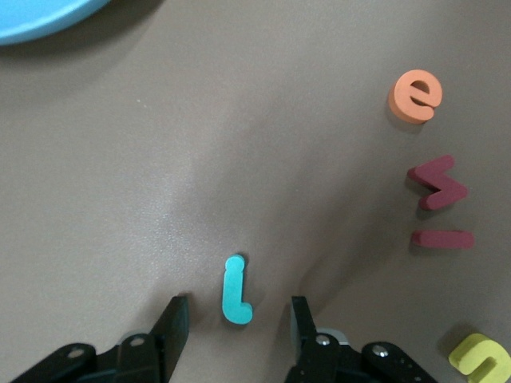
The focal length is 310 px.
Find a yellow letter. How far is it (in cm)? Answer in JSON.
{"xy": [479, 357], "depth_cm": 15.4}
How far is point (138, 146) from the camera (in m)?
0.16
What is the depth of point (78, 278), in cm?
15.6
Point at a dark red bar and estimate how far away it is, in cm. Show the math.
Pixel: (443, 238)
Endpoints: (411, 239), (473, 239)
Span in pixels = 473 - 411 = 62 px
True span ≈ 3.0 cm
Distance = focal length * true span / span in pixels = 310 * 3.0 / 62 = 15.0 cm
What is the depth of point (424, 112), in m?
0.16
